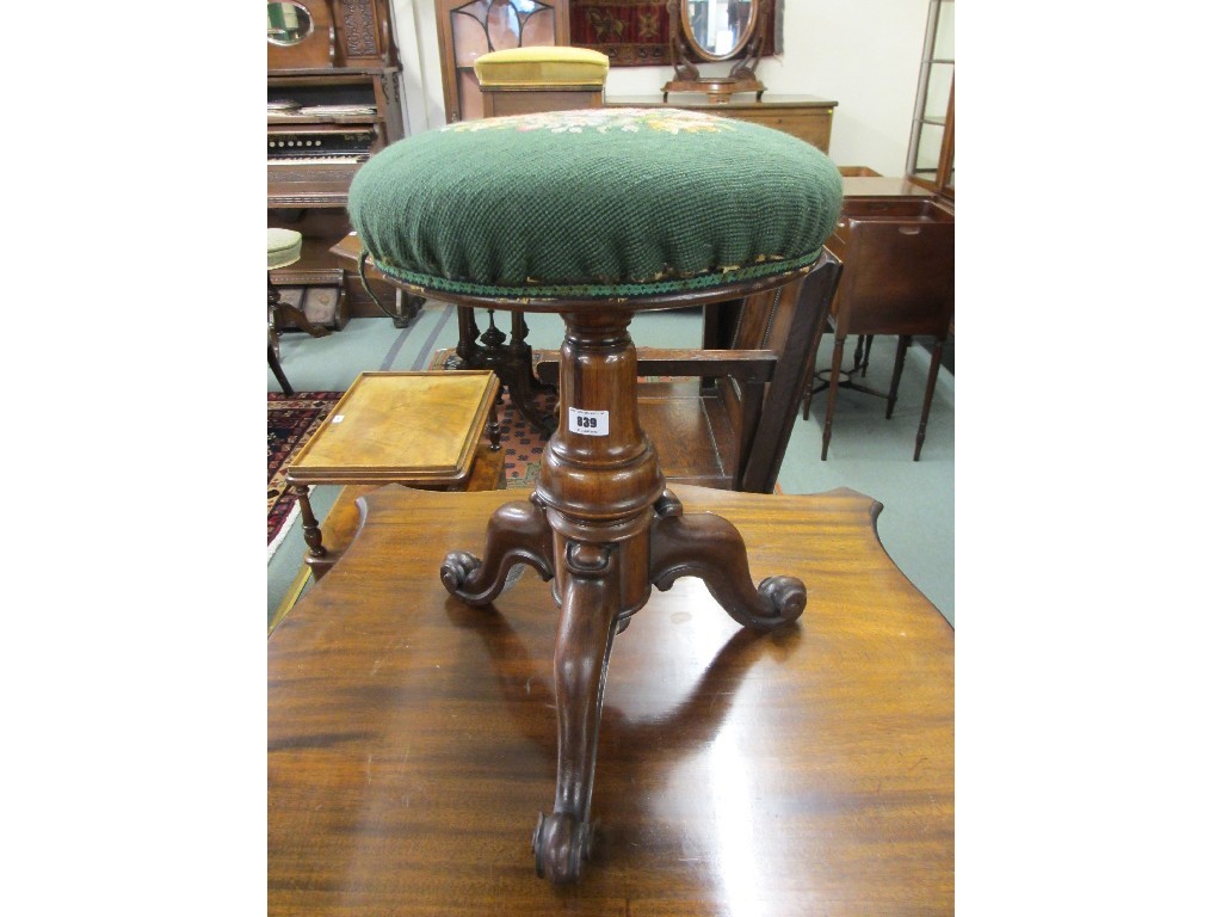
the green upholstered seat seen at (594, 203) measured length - 0.321 meters
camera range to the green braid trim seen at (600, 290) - 0.572 meters
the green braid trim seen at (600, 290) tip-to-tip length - 0.289 meters
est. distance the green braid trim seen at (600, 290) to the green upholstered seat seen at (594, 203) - 0.059 meters
